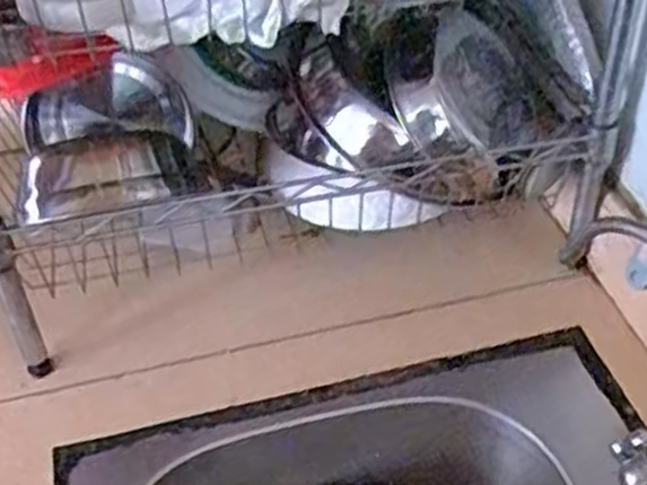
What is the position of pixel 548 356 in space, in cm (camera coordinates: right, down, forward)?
(18.1, 9.2, 70.0)

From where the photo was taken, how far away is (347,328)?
0.718 metres

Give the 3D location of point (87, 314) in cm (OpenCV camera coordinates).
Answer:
(-19.3, 5.9, 72.3)

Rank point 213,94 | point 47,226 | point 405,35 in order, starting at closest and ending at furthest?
1. point 47,226
2. point 405,35
3. point 213,94

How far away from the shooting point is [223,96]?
775mm

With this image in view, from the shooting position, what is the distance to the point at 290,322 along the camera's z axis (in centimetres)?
72.4

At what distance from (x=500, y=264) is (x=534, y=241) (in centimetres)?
3.5

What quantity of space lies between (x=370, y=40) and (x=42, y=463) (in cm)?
40.7

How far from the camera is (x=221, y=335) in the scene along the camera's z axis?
2.360 ft

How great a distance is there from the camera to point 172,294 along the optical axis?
29.06 inches

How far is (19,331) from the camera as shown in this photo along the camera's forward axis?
26.93 inches

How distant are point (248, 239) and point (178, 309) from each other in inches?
3.26

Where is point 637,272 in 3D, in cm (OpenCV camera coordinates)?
(21.5, 2.0, 59.7)

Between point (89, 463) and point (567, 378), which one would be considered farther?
point (567, 378)

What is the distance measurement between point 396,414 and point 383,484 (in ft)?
0.193

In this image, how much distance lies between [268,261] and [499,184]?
205 mm

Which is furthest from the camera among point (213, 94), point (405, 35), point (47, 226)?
point (213, 94)

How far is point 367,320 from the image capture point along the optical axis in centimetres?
72.4

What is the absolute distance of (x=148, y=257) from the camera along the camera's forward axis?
71.5 centimetres

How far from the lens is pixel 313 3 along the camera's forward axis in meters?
0.564

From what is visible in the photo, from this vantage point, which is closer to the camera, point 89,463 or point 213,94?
point 89,463

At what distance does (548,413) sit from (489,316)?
0.092m

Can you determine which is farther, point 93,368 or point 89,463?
point 93,368
